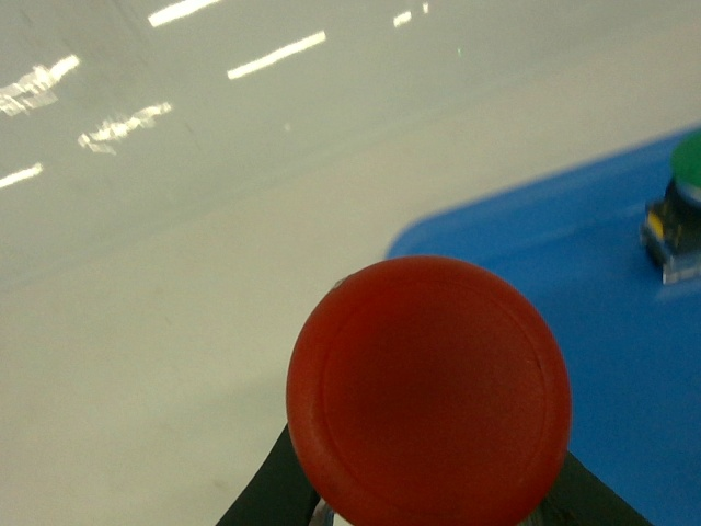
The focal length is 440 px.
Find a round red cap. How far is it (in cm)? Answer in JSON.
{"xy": [427, 396], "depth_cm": 5.8}
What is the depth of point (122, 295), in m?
0.365
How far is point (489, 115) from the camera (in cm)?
33.6
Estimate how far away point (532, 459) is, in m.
0.055
